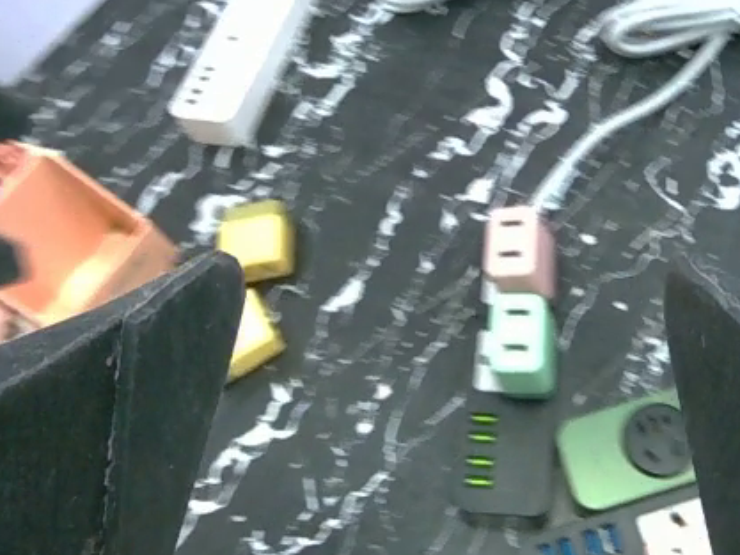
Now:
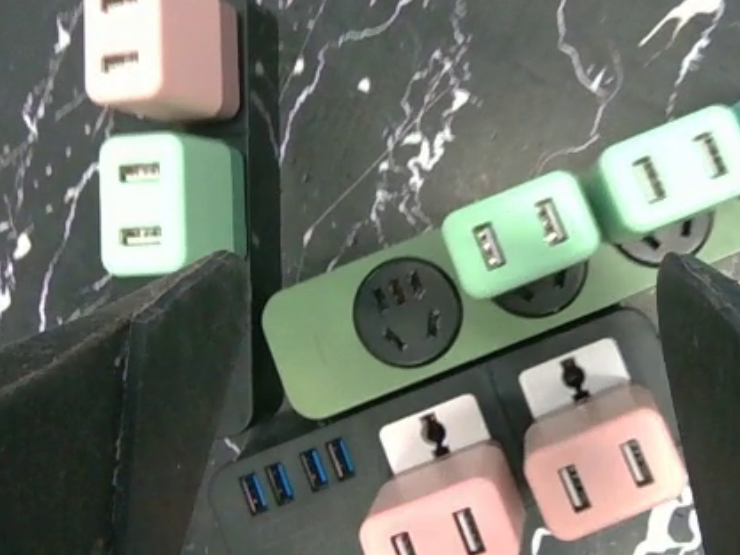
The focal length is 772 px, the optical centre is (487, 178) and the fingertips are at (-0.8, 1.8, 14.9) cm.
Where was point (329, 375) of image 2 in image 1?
[602, 478]
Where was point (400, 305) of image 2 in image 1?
[655, 433]
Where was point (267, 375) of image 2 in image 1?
[558, 475]
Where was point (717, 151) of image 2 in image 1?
out of view
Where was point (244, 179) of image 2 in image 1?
[554, 344]
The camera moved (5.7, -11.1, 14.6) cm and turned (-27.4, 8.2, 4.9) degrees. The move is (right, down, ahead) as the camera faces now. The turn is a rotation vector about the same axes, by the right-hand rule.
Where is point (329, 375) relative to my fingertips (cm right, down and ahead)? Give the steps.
In image 1: (602, 478)
Lens distortion: small
Without the rotation = (602, 478) rotated by (27.4, -8.2, -4.9) degrees = (493, 88)
Disparity in y = 88 - 375 = -287 px
Pixels from centre = 88 - 178 = -90 px
Depth = (focal length * move down - pixels from centre * move ahead) / disparity = (772 * (-11.1) - (-90) * 14.6) / (-287) = (-8569.2 - (-1314)) / (-287) = -7255.2 / (-287) = 25.3 cm
Right of the camera = (x - centre x) * depth / focal length = (329 - 487) * 25.3 / 772 = -5.2 cm
Down from the camera = (y - centre y) * depth / focal length = (375 - 178) * 25.3 / 772 = 6.5 cm
From the fingertips = (right, down, depth) - fingertips = (-5.2, 6.5, 25.3) - (-0.8, 1.8, 14.9) = (-4.4, 4.7, 10.4) cm
Would the fingertips close on that exact spot? no
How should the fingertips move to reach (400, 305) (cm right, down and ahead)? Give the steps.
In image 1: (655, 433)
Lens distortion: small
Without the rotation = (655, 433) rotated by (27.4, -8.2, -4.9) degrees = (541, 43)
Disparity in y = 43 - 305 = -262 px
Pixels from centre = 43 - 178 = -135 px
Depth = (focal length * move down - pixels from centre * move ahead) / disparity = (772 * (-11.1) - (-135) * 14.6) / (-262) = (-8569.2 - (-1971)) / (-262) = -6598.2 / (-262) = 25.2 cm
Right of the camera = (x - centre x) * depth / focal length = (400 - 487) * 25.2 / 772 = -2.8 cm
Down from the camera = (y - centre y) * depth / focal length = (305 - 178) * 25.2 / 772 = 4.1 cm
From the fingertips = (right, down, depth) - fingertips = (-2.8, 4.1, 25.2) - (-0.8, 1.8, 14.9) = (-2.0, 2.3, 10.3) cm
Would the fingertips close on that exact spot? no
